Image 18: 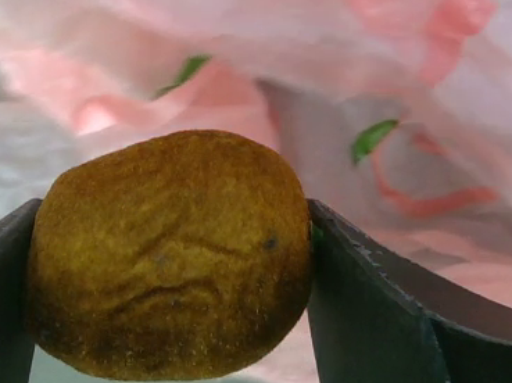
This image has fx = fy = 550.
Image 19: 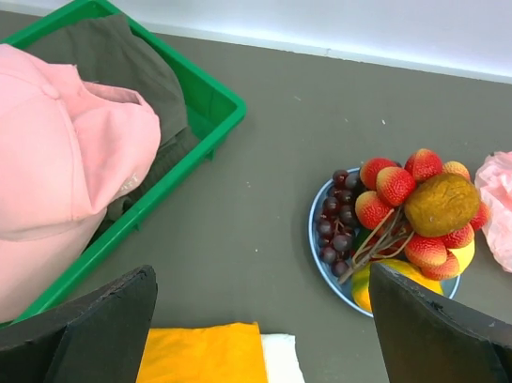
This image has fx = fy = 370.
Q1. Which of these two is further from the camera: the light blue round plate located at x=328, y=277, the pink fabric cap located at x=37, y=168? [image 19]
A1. Looks like the light blue round plate.

